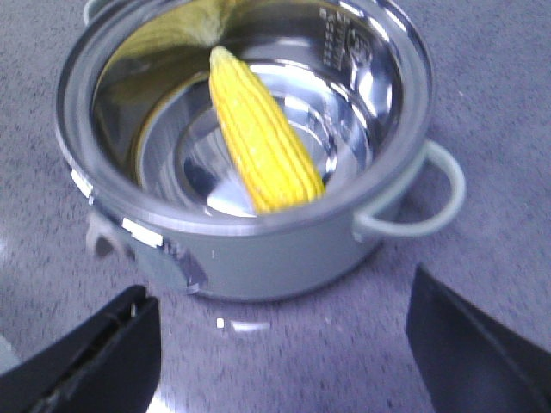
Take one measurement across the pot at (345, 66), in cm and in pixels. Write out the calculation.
Actual size: about 21.9 cm
Opposite edges: (62, 150), (444, 150)
Size in the image = 444 - 62 = 382 px
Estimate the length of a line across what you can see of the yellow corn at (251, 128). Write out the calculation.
Actual size: about 4.6 cm
Opposite edges: (225, 141), (283, 114)
Size in the image = sqrt((283 - 225)^2 + (141 - 114)^2) = 64 px
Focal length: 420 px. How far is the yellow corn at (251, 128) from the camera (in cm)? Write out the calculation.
Distance = focal length * actual size / size in the image = 420 * 4.6 / 64 = 30.2 cm
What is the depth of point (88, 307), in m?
0.333
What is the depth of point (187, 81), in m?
0.373
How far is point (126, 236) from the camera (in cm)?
24.1
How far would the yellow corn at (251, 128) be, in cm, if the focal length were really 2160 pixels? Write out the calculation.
Distance = focal length * actual size / size in the image = 2160 * 4.6 / 64 = 155.2 cm
